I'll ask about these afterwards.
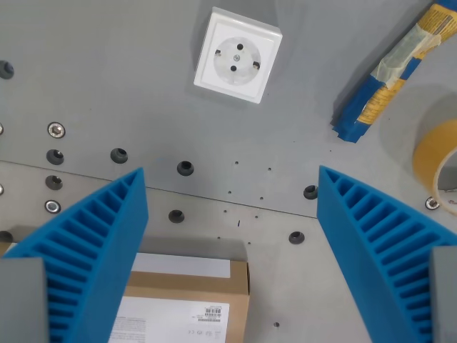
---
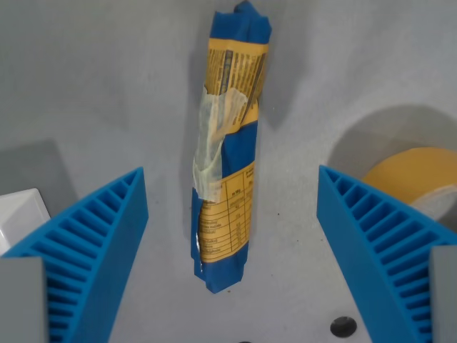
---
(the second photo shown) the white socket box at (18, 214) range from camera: 9.3 inches
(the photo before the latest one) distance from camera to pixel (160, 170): 18.3 inches
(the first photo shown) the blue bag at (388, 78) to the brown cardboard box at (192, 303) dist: 11.7 inches
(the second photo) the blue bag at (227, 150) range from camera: 8.7 inches
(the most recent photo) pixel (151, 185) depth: 10.2 inches
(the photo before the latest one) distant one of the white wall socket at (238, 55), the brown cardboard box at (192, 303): The brown cardboard box
